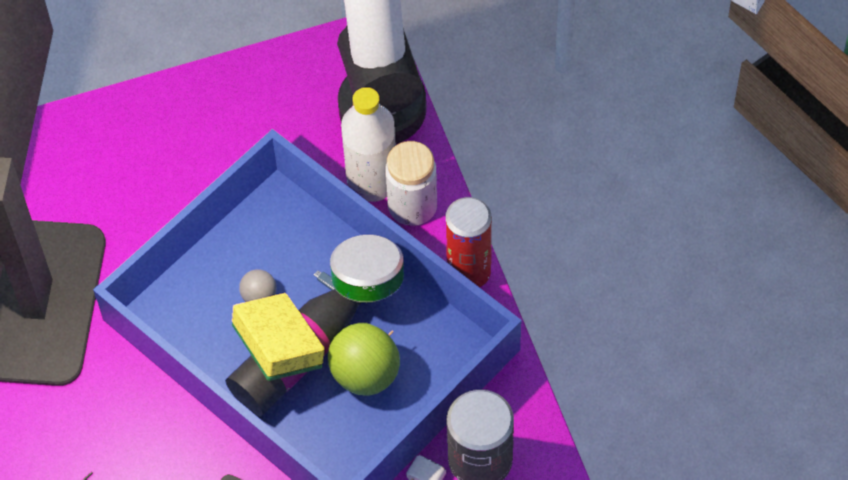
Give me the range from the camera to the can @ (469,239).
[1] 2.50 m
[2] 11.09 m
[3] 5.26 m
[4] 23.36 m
[1]
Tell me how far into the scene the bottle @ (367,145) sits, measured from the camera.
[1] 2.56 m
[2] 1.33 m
[1]
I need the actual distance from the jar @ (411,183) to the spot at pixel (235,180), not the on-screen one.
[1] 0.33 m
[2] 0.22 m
[2]
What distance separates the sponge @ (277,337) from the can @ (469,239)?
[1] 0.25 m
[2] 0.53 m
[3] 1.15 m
[1]
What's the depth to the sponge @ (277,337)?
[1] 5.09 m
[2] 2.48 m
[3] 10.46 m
[2]
